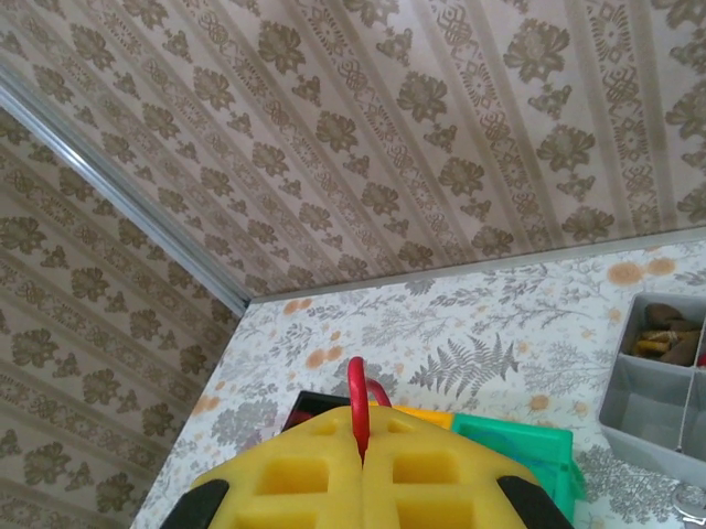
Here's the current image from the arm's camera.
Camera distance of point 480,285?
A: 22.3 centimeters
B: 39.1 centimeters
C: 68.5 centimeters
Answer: C
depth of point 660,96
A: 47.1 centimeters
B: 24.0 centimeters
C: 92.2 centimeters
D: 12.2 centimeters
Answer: A
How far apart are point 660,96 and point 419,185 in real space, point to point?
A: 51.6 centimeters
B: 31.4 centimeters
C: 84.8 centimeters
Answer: B
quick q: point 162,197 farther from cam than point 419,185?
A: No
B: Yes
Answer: B
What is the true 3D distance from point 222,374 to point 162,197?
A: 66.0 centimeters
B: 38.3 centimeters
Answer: B
